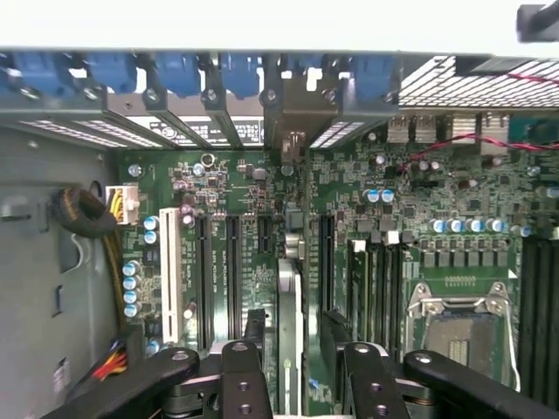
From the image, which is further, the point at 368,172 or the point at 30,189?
the point at 368,172

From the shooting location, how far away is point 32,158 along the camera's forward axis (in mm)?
151

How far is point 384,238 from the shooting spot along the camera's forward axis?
0.225 m

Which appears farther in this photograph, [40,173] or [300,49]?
[40,173]

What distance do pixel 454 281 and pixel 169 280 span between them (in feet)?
0.635

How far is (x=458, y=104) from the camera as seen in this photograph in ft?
0.621

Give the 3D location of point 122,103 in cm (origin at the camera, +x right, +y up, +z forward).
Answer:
(-5.5, 3.9, 12.1)

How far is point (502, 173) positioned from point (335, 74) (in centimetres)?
18.1

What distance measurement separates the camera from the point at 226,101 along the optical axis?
119 millimetres

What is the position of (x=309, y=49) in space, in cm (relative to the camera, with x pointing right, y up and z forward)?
(0.7, 3.7, 7.8)

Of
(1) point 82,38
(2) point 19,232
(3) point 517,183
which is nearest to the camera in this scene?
(1) point 82,38

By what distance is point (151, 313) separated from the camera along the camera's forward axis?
22.9 cm

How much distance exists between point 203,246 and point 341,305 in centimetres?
10.2

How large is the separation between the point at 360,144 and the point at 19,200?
7.46 inches

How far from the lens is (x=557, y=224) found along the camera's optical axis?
235 millimetres

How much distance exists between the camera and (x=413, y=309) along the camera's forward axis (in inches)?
9.34

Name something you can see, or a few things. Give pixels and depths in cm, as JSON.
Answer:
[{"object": "gpu", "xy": [289, 322], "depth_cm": 16.6}, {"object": "motherboard", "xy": [385, 218], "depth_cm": 23.1}]

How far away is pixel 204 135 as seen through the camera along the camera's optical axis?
18.8 centimetres
